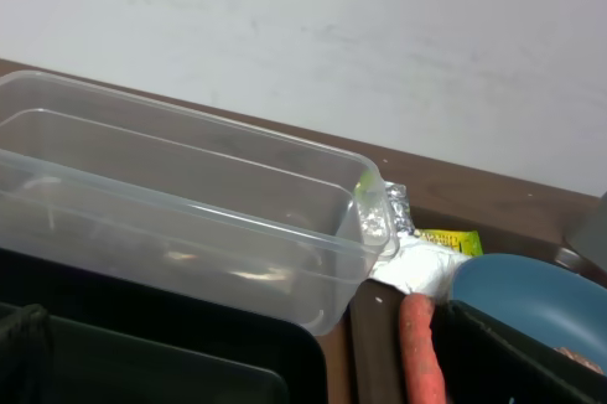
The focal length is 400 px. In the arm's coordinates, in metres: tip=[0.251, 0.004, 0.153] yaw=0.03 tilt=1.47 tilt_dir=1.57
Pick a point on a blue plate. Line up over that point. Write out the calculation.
Blue plate: at (554, 305)
Where the gripper would land: below the image
Gap right in the image ~ 0.309 m
Gap up in the image ~ 0.175 m
Image right, in the arm's axes = (cos(yaw), sin(yaw)) = (cos(0.03), sin(0.03)) = (1.000, 0.030)
Image up, in the arm's axes = (-sin(yaw), cos(yaw)) = (-0.030, 1.000)
Move = gap right * image right + gap up * image up = 0.309 * (1.000, 0.030) + 0.175 * (-0.030, 1.000) = (0.304, 0.184) m
Target = tip + move = (0.251, 0.004) + (0.304, 0.184) = (0.555, 0.188) m
Length of the move = sqrt(0.304**2 + 0.184**2) = 0.355 m
Lined up already (within 0.02 m)? 0.355 >= 0.02, so no
